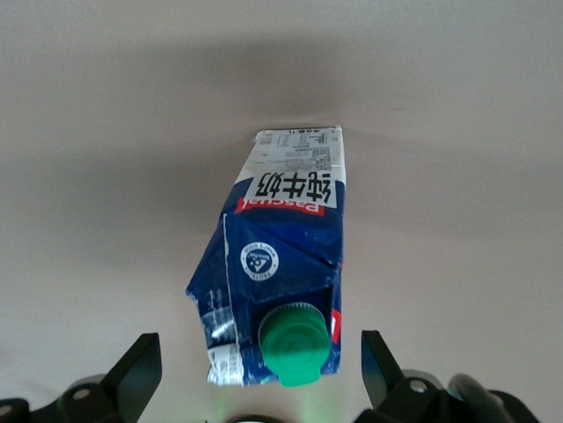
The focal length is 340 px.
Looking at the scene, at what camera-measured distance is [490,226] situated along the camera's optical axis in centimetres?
32.7

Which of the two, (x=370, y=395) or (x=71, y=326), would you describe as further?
(x=71, y=326)

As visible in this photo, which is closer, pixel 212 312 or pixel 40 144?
pixel 212 312

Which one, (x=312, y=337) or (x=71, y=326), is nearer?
(x=312, y=337)

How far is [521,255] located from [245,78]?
12.43 inches

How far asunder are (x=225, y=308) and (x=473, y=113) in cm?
25.6

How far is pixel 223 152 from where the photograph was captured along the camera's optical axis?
320mm

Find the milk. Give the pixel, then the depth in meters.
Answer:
[281,282], 0.145 meters

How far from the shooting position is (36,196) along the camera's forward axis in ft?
1.215

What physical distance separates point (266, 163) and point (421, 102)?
14.5 centimetres

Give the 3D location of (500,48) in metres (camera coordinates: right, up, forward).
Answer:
(0.162, 0.123, 0.253)

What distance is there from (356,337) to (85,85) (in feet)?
1.312

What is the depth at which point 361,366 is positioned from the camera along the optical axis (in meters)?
0.147

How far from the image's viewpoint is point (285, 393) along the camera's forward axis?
50.1cm

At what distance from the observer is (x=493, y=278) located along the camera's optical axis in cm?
35.7

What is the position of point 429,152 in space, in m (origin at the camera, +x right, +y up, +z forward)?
(0.128, 0.053, 0.298)

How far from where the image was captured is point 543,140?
0.282 m

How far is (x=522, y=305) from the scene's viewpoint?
37.0 centimetres
